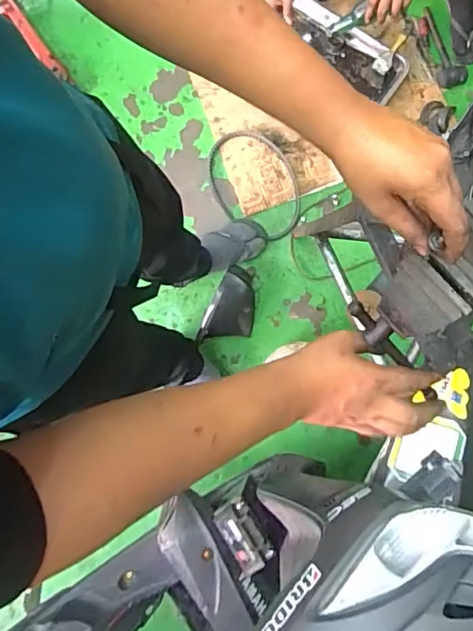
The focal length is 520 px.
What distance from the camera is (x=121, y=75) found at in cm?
143.5

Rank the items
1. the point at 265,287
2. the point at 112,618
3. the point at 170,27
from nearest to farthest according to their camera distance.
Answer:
the point at 170,27
the point at 112,618
the point at 265,287

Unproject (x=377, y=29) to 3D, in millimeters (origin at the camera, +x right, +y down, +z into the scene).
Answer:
(395, -809, 1280)

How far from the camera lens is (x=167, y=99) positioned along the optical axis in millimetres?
1398

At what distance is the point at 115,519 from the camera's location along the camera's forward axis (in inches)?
17.34

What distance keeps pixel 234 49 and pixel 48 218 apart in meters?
0.162

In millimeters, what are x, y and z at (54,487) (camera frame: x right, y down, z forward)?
(-117, 107, 418)

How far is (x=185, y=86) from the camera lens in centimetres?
138.5

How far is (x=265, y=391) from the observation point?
1.649 feet

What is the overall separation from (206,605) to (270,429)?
0.697 m

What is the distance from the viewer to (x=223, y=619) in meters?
1.066

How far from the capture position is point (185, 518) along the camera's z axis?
1.105m

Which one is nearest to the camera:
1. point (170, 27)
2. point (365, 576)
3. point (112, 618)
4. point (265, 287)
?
point (170, 27)

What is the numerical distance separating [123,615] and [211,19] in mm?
1092

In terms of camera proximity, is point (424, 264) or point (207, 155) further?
point (207, 155)

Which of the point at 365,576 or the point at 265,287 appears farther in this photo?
the point at 265,287

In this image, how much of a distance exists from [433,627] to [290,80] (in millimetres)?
558

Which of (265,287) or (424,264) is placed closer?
(424,264)

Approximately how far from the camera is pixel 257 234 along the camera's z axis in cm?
131.0

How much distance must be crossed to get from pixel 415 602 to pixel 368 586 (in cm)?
5.0

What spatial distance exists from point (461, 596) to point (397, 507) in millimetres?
107

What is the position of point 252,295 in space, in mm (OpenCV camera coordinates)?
(51, -70, 1336)

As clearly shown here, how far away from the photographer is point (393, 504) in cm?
68.3
